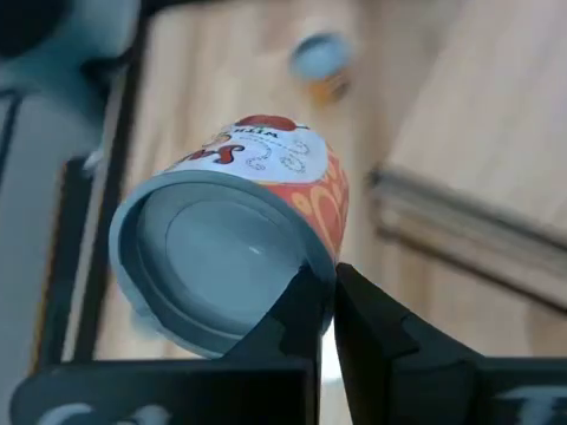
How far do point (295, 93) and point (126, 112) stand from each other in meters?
0.251

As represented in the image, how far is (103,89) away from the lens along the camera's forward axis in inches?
23.45

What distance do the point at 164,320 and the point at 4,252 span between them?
1847 mm

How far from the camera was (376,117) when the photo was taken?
462mm

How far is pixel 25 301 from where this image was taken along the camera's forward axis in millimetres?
1496

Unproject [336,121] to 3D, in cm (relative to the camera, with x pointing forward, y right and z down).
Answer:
(47.5, 6.5, -11.3)

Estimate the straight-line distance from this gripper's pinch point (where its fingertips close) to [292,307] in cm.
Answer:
3.3

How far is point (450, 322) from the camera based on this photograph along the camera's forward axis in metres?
0.382

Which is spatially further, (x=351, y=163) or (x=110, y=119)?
(x=110, y=119)

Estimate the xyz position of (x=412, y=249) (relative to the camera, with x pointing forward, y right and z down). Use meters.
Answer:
(0.411, 0.140, 0.040)

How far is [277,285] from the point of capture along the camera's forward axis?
118 mm

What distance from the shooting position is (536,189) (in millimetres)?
259

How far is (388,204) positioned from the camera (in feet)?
0.940

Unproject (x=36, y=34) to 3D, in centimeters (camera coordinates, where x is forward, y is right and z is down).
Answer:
(52.0, -33.4, -24.0)

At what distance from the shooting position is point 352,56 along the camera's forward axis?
49.3cm

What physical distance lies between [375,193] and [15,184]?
6.056ft

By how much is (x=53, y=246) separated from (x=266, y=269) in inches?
65.10

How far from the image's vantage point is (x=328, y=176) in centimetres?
11.5

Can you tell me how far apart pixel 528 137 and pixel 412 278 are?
0.186 metres

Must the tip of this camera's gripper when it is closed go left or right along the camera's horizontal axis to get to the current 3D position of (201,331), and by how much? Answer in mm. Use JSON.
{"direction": "left", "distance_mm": 38}

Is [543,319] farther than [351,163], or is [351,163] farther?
[351,163]

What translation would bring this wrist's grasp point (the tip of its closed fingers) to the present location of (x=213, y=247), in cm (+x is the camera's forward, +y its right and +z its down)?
(0.9, -3.4, -0.9)

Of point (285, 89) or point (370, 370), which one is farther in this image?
point (285, 89)

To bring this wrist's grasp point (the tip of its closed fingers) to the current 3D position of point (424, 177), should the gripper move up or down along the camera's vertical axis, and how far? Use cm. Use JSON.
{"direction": "up", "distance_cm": 4.6}

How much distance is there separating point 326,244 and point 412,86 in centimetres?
42.5

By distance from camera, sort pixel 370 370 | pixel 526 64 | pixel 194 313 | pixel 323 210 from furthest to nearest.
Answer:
pixel 526 64 → pixel 194 313 → pixel 323 210 → pixel 370 370

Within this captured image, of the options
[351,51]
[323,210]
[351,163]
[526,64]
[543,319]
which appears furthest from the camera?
[351,51]
